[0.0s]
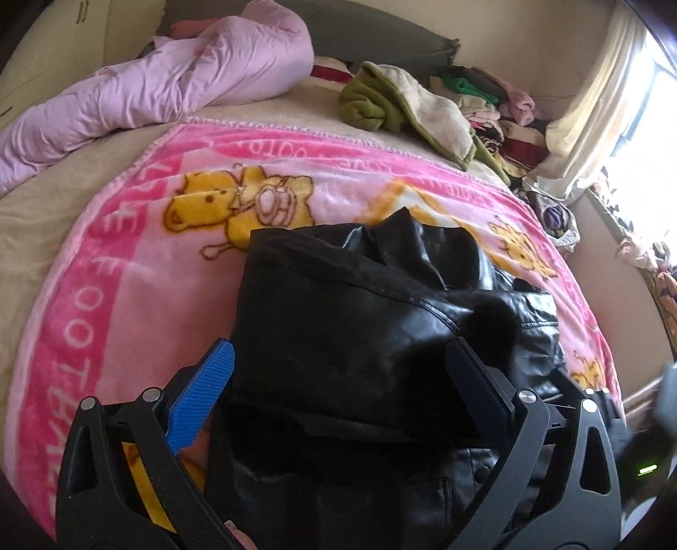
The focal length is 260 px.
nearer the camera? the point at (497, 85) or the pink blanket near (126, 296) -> Should be the pink blanket near (126, 296).
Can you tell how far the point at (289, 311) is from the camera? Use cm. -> Around 19.4 centimetres.
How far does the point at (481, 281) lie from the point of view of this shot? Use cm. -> Roughly 31.3 centimetres.
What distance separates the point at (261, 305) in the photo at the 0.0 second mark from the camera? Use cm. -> Maybe 19.5 centimetres.
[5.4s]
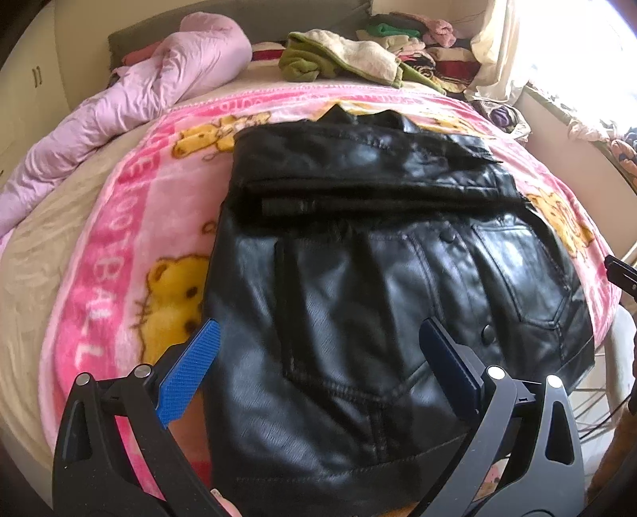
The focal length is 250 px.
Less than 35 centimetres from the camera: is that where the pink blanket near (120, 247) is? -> Yep
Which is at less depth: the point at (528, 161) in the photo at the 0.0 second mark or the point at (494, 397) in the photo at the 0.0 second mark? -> The point at (494, 397) in the photo at the 0.0 second mark, I think.
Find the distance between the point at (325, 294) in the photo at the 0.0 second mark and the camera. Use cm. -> Around 21.1 centimetres.
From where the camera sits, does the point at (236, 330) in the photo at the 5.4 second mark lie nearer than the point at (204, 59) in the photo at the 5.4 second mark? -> Yep
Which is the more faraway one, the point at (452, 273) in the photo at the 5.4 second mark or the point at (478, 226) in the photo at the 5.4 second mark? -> The point at (478, 226) in the photo at the 5.4 second mark, it's more distant.
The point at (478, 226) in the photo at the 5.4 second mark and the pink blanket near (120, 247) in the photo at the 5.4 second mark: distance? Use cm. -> roughly 43.6 centimetres
